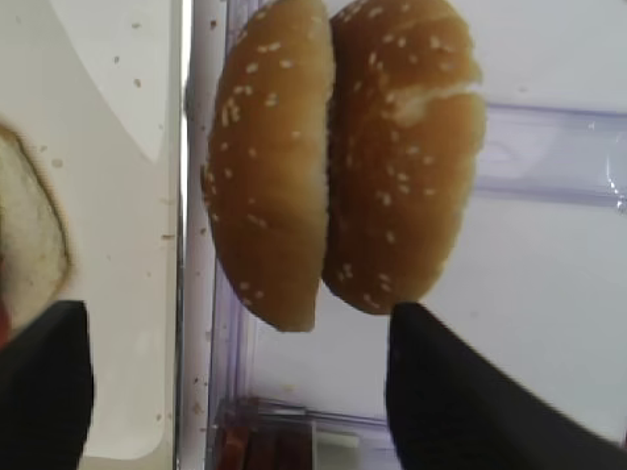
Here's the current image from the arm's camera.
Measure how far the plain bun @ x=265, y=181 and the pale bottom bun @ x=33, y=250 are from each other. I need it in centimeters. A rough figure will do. 13 centimeters
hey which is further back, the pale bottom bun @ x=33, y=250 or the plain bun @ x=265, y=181 The pale bottom bun
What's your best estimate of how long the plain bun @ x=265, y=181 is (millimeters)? 81 millimeters
